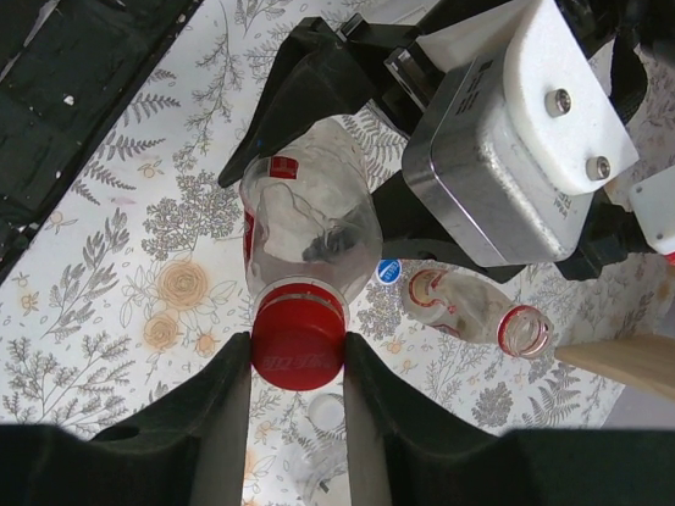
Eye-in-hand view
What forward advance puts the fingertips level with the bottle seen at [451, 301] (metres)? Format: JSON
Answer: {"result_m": 0.179}
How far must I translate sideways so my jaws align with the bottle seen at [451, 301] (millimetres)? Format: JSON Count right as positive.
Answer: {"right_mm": 131}
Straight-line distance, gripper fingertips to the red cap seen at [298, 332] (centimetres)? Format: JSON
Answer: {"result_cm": 1.4}
